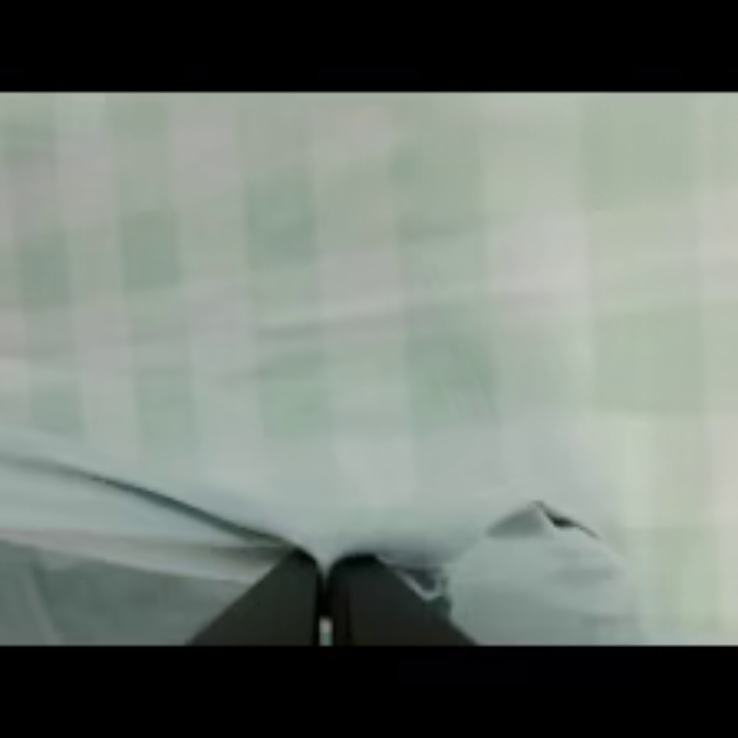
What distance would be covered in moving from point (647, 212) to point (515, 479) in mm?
121

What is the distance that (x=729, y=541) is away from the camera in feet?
0.957

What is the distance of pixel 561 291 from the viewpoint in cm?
31.4

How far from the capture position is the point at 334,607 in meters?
0.178

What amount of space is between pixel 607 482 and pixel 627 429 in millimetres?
23

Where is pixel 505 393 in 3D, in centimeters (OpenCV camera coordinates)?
(8.0, -0.7, 32.8)

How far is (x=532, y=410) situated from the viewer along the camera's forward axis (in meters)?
0.323

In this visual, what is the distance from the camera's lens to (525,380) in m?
0.324

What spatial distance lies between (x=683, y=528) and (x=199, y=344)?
241mm

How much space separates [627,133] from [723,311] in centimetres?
7.9

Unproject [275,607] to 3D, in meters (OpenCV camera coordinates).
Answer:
(-0.009, 0.038, 0.146)

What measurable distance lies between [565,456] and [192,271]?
8.09 inches

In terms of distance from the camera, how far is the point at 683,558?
0.299 meters

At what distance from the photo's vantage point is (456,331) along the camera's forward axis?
0.336 meters

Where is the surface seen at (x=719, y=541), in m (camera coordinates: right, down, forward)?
(0.154, 0.051, 0.293)

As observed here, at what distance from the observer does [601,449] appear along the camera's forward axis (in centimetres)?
31.1

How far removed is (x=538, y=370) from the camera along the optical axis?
0.321 meters

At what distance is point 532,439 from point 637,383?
0.048m
